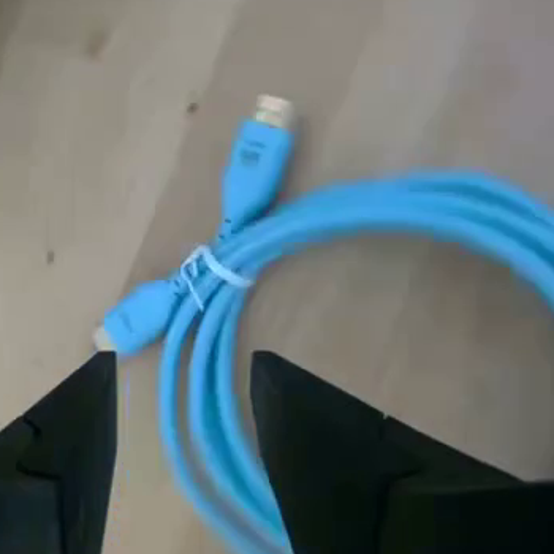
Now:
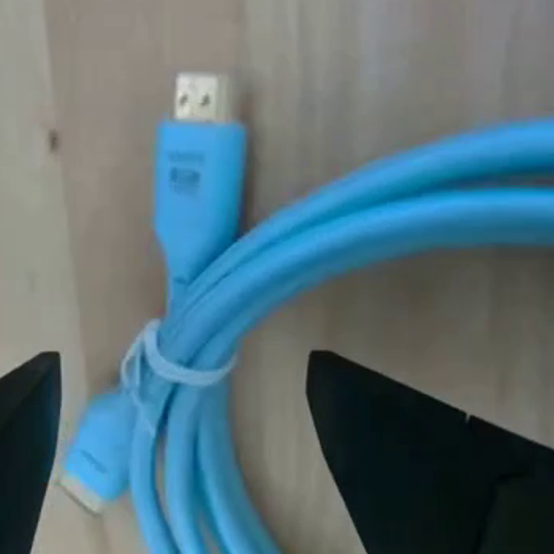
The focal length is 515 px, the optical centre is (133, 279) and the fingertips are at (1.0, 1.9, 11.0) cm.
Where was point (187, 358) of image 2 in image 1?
[235, 268]
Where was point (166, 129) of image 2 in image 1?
[248, 123]
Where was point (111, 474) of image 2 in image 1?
[140, 336]
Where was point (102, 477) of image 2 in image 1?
[129, 336]
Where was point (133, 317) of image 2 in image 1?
[189, 235]
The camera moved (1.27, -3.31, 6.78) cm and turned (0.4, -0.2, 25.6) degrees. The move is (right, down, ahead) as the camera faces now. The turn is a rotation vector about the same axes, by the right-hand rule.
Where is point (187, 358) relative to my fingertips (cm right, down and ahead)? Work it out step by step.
Same point in image 1: (235, 268)
Lens distortion: small
With the camera's turn undone = (235, 268) rotated by (-0.4, 0.2, -25.6) degrees = (223, 228)
Shift in y = 228 - 358 = -130 px
Pixels from centre = 228 - 279 = -51 px
Depth = (focal length · move down - pixels from centre · move ahead) / shift = (515 · (-3.31) - (-51) · 6.78) / (-130) = (-1704.65 - (-345.78)) / (-130) = -1358.87 / (-130) = 10.5 cm
Right of the camera = (x - centre x) · depth / focal length = (187 - 133) · 10.5 / 515 = 1.1 cm
Down from the camera = (y - centre y) · depth / focal length = (358 - 279) · 10.5 / 515 = 1.6 cm
Offset = (right, down, depth) - fingertips = (1.1, 1.6, 10.5) - (1.0, 1.9, 11.0) = (0.1, -0.3, -0.5) cm
Would the fingertips close on that exact spot? yes
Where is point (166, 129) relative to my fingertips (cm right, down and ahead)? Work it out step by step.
Same point in image 1: (248, 123)
Lens distortion: small
With the camera's turn undone = (248, 123) rotated by (-0.4, 0.2, -25.6) degrees = (172, 92)
Shift in y = 92 - 129 = -37 px
Pixels from centre = 92 - 279 = -187 px
Depth = (focal length · move down - pixels from centre · move ahead) / shift = (515 · (-3.31) - (-187) · 6.78) / (-37) = (-1704.65 - (-1267.86)) / (-37) = -436.79 / (-37) = 11.8 cm
Right of the camera = (x - centre x) · depth / focal length = (166 - 133) · 11.8 / 515 = 0.8 cm
Down from the camera = (y - centre y) · depth / focal length = (129 - 279) · 11.8 / 515 = -3.4 cm
Offset = (right, down, depth) - fingertips = (0.8, -3.4, 11.8) - (1.0, 1.9, 11.0) = (-0.2, -5.3, 0.8) cm
Would the fingertips close on that exact spot? no
